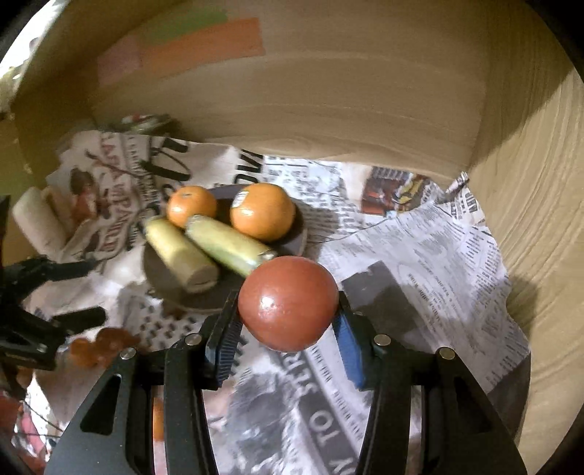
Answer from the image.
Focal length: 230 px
How far back from the lens is the dark plate at (292,234)?
Answer:
24.3 cm
I want to know how far the red tomato at (288,303) is from the camera.
Answer:
8.9 cm
i need the depth for point (103,329)
Answer:
14.5 cm
i need the depth for point (367,109)
Answer:
25.3 cm
Which is closer to the camera if you compare point (207,219) and point (387,177)?
Answer:
point (207,219)
Please compute the straight-line distance between the dark plate at (292,234) and the red tomato at (288,303).
Answer:
15.7 cm
What's the front-to-back distance from point (336,51) to point (123,167), relative to the camera?
Answer:
7.2 cm
